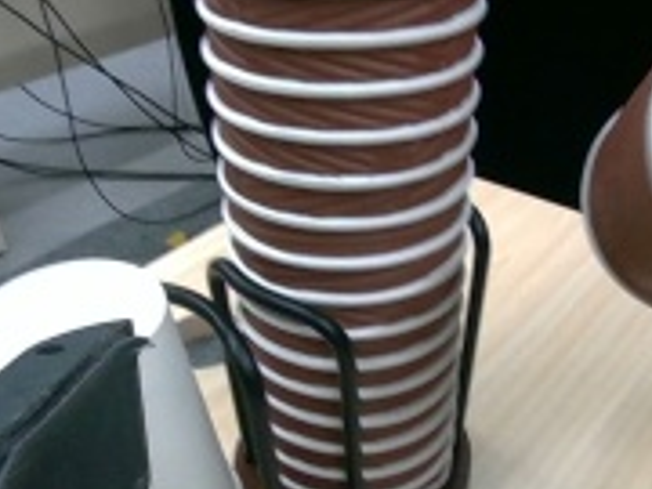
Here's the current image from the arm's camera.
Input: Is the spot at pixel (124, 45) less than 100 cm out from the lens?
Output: No
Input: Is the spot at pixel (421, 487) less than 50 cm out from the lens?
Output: Yes
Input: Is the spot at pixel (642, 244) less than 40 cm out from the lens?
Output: Yes
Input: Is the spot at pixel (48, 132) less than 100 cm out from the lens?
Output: No
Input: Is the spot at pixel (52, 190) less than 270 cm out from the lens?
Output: Yes
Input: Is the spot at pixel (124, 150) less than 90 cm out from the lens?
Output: No
